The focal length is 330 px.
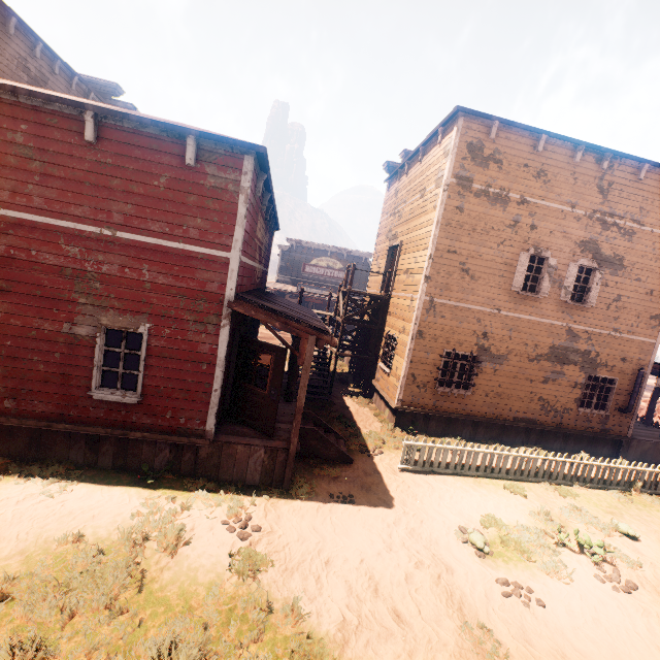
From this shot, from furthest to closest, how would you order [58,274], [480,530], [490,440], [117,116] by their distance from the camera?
[490,440] → [480,530] → [58,274] → [117,116]

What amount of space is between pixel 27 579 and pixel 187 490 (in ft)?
8.74

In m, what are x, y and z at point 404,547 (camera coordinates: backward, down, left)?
(-6.48, 4.27, -1.47)

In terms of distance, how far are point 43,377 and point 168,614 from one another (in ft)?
16.7

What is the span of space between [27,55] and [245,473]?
15.2 m

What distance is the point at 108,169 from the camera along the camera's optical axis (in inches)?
247

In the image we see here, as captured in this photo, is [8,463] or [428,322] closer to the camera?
[8,463]

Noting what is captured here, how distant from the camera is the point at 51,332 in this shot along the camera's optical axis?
6.56 meters

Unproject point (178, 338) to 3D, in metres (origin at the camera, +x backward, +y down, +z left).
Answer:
(-6.87, 0.18, 3.15)

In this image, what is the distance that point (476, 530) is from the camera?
7.24 meters

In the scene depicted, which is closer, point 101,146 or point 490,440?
point 101,146

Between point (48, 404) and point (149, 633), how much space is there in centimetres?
490

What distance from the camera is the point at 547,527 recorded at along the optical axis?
794 cm

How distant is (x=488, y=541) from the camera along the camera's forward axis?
7086mm

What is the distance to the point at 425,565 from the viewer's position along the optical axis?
609 centimetres

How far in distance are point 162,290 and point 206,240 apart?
1355 mm

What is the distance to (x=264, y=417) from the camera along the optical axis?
796cm

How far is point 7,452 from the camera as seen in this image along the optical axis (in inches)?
272

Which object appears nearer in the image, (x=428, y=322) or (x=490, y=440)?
(x=428, y=322)

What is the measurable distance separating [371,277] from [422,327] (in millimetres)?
7578

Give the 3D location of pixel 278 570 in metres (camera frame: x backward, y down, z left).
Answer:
(-5.44, 3.97, 0.84)

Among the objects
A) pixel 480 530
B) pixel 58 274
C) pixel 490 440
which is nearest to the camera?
pixel 58 274

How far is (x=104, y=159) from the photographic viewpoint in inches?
245
